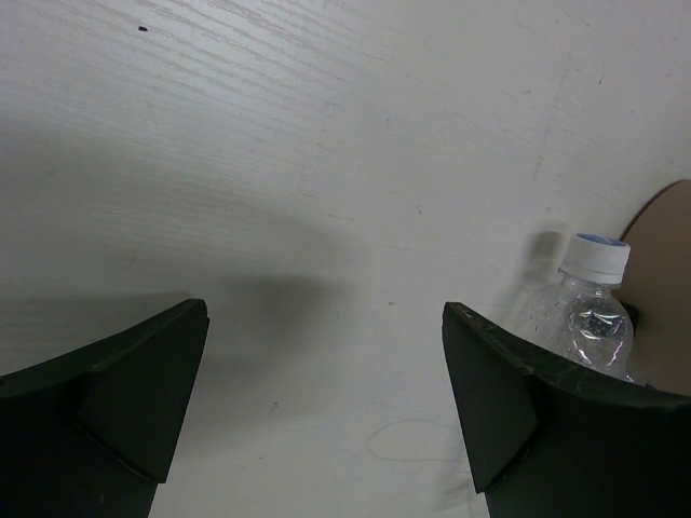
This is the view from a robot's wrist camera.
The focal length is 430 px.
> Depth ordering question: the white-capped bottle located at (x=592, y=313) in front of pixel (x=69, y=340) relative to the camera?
No.
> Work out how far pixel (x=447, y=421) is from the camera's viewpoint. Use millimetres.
About 277mm.
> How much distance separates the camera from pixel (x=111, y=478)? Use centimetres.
About 9.0cm.
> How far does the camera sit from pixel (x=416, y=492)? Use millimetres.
About 291mm.
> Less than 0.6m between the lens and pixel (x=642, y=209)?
Yes.
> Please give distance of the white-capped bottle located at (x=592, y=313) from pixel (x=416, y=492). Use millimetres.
About 167mm.
